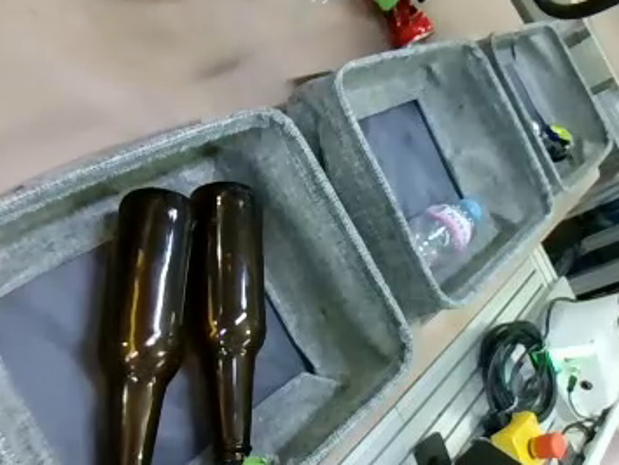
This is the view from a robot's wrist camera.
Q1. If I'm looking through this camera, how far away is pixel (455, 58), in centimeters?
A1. 69.8

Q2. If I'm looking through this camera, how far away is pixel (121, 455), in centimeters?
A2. 35.9

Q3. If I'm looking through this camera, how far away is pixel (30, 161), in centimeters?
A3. 41.3

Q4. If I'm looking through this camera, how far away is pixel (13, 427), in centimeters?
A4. 33.4

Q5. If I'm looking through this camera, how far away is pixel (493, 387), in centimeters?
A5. 86.5

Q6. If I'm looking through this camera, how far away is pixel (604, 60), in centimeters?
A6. 186.3

